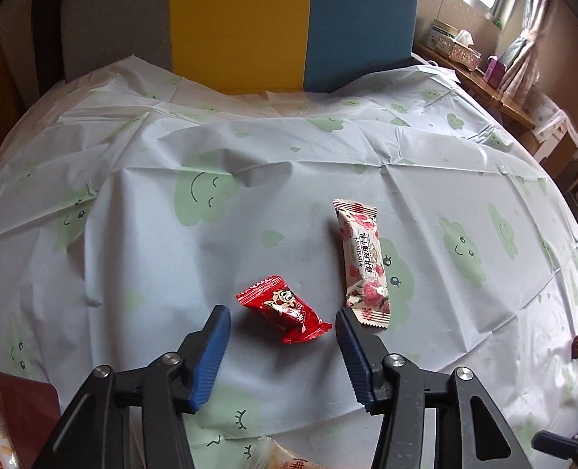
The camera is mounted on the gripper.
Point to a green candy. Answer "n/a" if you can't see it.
n/a
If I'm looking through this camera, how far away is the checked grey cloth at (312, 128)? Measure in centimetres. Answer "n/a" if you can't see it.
n/a
